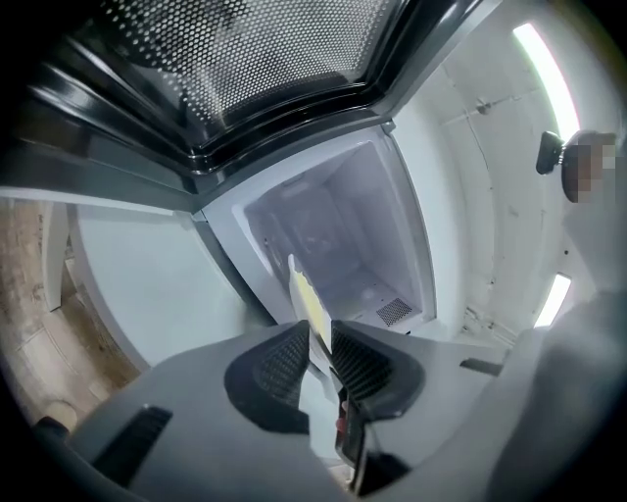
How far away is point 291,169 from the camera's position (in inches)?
5.71

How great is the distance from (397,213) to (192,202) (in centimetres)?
22.5

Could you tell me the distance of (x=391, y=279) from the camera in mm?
307

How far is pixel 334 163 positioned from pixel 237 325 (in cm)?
25.5

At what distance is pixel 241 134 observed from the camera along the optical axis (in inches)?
3.15

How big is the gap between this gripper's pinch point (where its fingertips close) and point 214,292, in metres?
0.11

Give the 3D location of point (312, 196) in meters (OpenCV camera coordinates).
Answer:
(-0.009, -0.148, 0.392)

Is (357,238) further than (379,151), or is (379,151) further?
(357,238)

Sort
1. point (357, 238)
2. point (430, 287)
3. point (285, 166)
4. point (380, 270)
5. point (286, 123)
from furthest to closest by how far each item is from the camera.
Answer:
1. point (357, 238)
2. point (380, 270)
3. point (430, 287)
4. point (285, 166)
5. point (286, 123)

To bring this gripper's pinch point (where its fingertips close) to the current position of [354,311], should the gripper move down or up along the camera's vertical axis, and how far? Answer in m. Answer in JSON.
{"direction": "down", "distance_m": 0.083}

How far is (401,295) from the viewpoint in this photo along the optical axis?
0.905 ft

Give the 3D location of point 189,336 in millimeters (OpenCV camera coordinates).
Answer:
(-89, 61, 77)

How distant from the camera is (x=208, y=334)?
9.4cm

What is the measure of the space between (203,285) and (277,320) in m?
0.10

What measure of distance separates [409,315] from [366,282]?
0.504ft

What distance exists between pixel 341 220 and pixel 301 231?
0.12 m

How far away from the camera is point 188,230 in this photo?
126 millimetres

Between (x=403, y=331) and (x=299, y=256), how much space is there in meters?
0.32

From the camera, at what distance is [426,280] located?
20.0 cm

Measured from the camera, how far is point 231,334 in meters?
0.12

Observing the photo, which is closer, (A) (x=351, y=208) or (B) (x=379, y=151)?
(B) (x=379, y=151)

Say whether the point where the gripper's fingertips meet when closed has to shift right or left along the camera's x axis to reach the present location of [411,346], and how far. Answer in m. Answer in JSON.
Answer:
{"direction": "right", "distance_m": 0.043}

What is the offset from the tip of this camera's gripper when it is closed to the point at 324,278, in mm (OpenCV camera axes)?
(22, 36, 345)

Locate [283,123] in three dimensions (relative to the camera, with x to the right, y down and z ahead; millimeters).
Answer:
(-23, -91, 85)

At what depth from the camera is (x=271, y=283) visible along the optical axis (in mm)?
169

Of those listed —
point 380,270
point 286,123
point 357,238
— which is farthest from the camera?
point 357,238

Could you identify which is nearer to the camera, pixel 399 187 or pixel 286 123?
pixel 286 123
